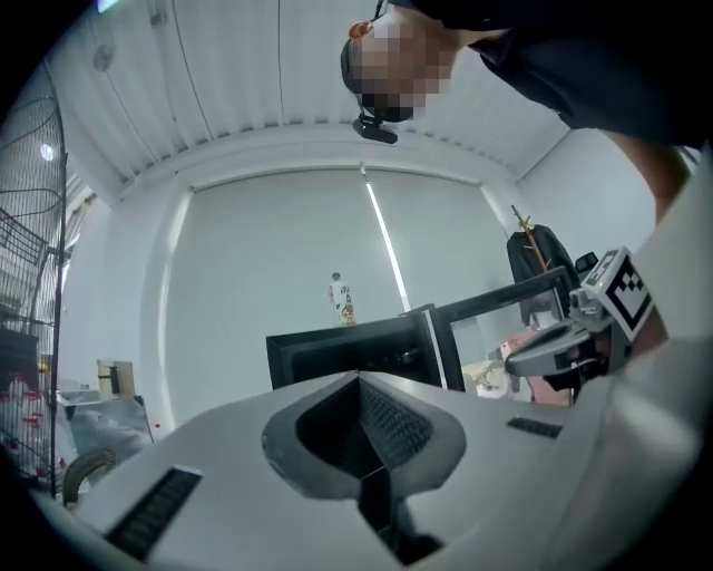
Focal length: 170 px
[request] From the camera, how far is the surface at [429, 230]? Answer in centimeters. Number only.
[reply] 161
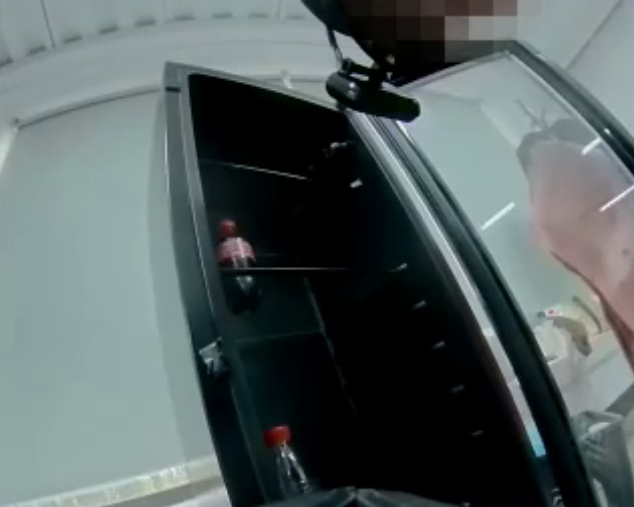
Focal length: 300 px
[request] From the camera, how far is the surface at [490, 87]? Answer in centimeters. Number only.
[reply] 61
